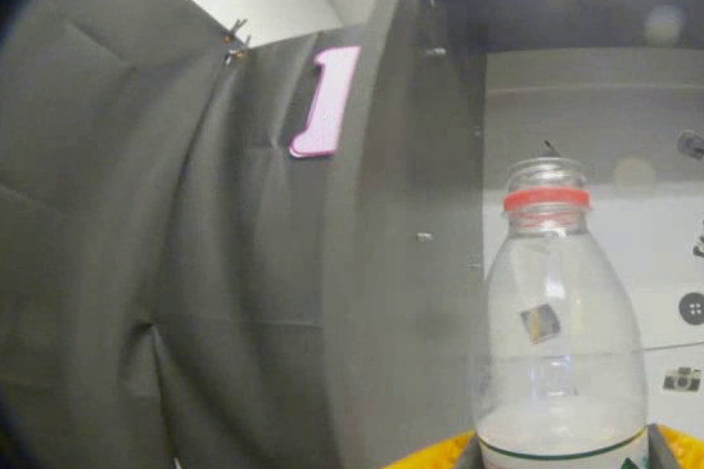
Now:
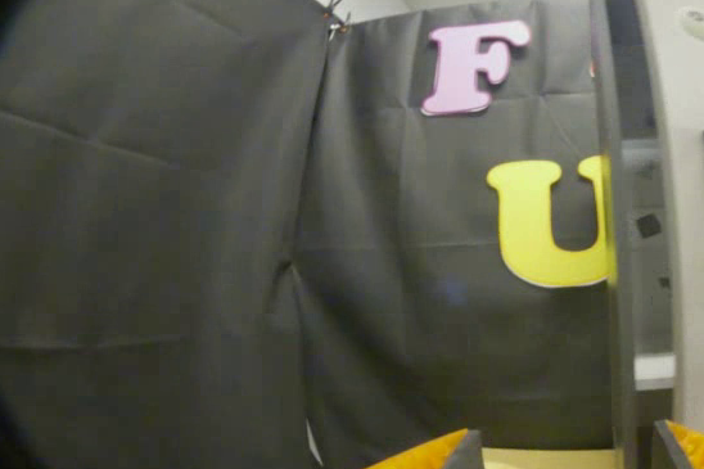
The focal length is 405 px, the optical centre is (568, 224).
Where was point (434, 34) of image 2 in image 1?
[320, 57]
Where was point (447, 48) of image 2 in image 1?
[328, 74]
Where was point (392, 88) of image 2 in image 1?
[265, 123]
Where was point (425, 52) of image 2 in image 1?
[308, 79]
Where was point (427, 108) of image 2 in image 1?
[295, 148]
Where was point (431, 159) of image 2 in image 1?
[289, 213]
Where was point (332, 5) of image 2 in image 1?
[235, 27]
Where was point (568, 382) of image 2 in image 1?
out of view
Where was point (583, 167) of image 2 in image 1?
hidden
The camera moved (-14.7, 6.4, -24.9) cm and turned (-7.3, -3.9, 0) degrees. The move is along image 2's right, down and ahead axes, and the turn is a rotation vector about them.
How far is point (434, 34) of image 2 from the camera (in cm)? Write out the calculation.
Same point in image 1: (320, 57)
Lens distortion: too large to triangulate
Depth by eye ≈ 97.1 cm
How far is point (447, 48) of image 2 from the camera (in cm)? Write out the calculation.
Same point in image 1: (328, 74)
Lens distortion: too large to triangulate
Depth by eye ≈ 96.3 cm
